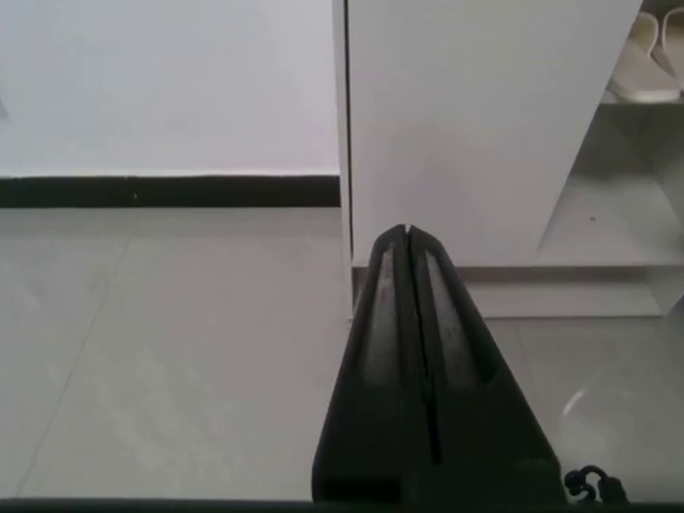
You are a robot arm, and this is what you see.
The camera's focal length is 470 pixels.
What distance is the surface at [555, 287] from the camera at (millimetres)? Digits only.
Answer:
590
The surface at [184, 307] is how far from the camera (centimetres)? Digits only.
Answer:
60.6
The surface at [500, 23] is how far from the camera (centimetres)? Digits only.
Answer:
31.2
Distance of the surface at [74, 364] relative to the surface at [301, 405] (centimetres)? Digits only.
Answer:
27.8
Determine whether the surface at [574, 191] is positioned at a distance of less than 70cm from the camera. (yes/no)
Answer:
yes
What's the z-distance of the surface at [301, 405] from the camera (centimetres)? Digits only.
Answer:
52.4
